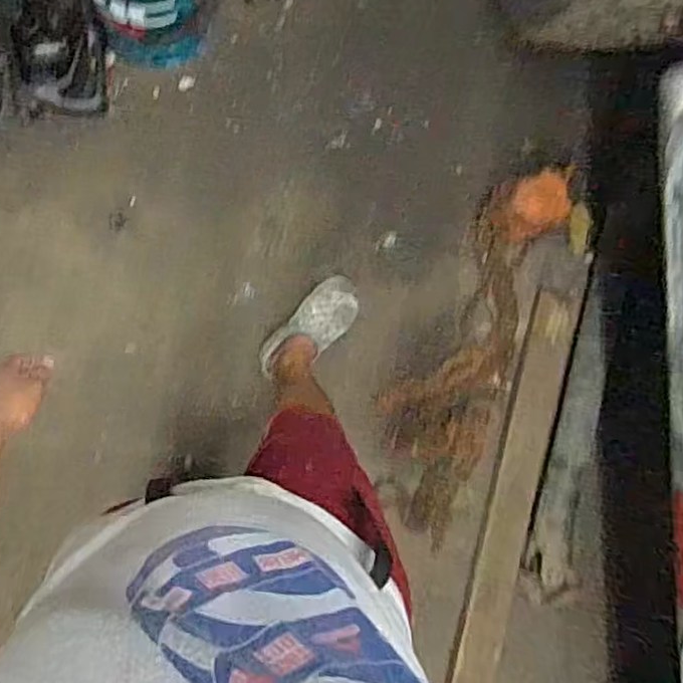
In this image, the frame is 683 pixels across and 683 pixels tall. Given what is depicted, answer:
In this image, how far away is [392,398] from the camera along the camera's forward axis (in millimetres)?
1559

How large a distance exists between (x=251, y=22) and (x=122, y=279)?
74.0cm

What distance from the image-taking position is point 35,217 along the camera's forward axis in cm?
136.9

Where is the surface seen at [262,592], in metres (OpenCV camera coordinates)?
(-0.053, 0.149, 0.397)

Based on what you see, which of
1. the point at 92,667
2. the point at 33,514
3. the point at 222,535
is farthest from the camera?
the point at 33,514

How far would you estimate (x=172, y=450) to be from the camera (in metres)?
1.432

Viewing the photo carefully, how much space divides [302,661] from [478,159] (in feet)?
4.629

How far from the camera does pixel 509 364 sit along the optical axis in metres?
1.575

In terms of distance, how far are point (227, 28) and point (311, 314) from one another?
77.0 cm

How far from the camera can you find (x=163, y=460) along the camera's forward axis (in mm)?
1425

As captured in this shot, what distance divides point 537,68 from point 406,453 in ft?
3.162

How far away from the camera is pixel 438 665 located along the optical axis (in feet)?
4.919

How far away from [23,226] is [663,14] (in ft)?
4.416

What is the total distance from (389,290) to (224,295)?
0.401m

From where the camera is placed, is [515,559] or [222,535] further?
[515,559]

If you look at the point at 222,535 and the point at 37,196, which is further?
the point at 37,196

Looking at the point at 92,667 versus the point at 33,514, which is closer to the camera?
the point at 92,667

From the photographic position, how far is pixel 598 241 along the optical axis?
5.225 feet

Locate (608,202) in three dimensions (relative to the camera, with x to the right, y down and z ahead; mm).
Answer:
(605, -342, 1565)

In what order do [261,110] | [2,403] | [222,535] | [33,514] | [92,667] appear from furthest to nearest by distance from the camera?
[261,110] > [33,514] > [2,403] > [222,535] > [92,667]

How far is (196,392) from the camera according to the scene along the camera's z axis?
4.773 feet

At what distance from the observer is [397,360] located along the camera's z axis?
61.56 inches

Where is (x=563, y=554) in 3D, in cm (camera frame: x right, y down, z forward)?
(44.0, 42.8, 147.2)
